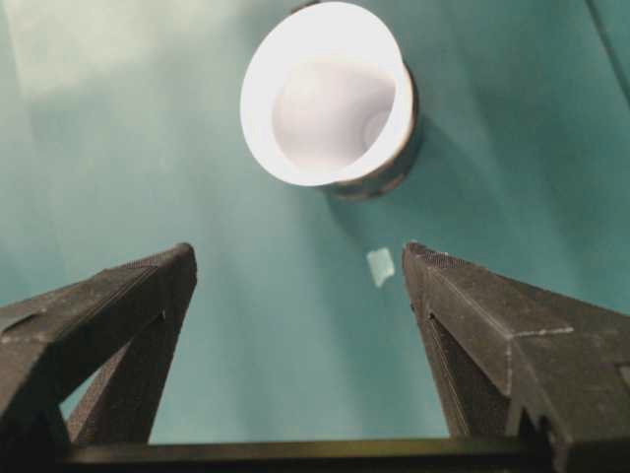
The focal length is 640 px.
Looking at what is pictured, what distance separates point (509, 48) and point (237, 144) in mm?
160

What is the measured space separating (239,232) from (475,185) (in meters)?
0.134

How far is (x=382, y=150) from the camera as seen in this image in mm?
283

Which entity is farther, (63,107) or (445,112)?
(63,107)

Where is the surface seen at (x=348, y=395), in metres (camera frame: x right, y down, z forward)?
(0.021, 0.081, 0.347)

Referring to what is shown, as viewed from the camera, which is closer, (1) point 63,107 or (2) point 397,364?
(2) point 397,364

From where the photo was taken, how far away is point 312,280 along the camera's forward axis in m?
0.357

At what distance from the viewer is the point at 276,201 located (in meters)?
0.366

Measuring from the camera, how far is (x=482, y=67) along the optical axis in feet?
1.142

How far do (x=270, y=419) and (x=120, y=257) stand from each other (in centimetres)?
13.1

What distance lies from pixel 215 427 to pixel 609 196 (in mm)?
246

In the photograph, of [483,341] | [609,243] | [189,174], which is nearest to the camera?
[483,341]

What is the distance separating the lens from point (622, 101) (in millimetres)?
331

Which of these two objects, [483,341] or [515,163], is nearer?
[483,341]

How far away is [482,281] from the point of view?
4.47 inches

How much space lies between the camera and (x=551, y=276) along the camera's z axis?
33.1 cm

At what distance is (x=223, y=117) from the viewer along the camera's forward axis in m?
0.377

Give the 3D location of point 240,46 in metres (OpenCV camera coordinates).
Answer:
(-0.042, -0.118, 0.379)

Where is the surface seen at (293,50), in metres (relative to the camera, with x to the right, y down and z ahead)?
(-0.008, -0.090, 0.295)

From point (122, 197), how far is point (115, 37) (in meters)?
0.101

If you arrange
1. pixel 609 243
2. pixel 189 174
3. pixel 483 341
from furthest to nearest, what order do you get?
pixel 189 174 → pixel 609 243 → pixel 483 341

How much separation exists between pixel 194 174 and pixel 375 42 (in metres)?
0.145

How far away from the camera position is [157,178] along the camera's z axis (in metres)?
0.383
